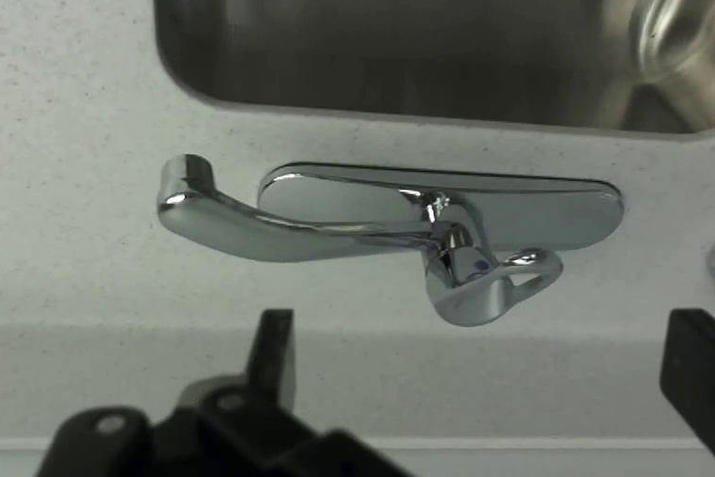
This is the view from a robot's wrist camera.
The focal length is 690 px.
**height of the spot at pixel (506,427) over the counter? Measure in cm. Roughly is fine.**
8

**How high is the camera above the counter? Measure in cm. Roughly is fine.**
35

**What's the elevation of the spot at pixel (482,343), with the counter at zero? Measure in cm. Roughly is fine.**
0

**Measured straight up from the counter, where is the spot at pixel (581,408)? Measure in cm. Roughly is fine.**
6

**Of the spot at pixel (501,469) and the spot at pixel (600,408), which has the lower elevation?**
spot at pixel (600,408)

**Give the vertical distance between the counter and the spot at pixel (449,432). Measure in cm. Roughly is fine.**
8

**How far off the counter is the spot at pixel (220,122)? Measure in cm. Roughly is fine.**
0

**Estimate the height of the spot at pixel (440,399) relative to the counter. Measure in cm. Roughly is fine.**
6

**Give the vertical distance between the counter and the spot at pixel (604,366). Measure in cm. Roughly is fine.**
2

